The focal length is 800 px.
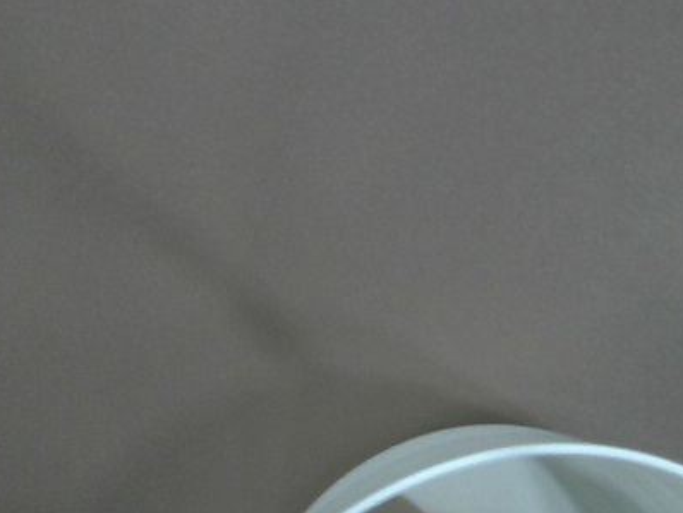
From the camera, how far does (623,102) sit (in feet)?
0.542

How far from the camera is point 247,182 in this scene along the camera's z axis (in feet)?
0.532

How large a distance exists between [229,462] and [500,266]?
0.069 meters

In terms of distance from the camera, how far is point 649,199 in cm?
16.8

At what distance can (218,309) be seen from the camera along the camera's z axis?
0.540 ft

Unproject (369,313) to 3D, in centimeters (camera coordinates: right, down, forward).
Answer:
(0.6, 1.2, 16.7)

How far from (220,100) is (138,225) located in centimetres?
3.0

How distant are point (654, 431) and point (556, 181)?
6.1 centimetres

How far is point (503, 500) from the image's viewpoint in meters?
0.167

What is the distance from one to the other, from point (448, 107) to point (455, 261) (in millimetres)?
32

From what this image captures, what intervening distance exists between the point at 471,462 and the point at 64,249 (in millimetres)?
90

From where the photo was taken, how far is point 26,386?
0.164 meters

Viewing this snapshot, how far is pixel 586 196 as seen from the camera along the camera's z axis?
0.548ft

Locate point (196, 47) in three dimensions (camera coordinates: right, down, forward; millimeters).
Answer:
(-28, -41, 159)

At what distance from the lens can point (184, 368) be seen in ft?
0.542

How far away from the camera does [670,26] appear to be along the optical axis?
0.164 metres

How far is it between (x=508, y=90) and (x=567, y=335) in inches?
2.13

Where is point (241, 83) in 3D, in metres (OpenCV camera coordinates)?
(-0.020, -0.034, 0.160)
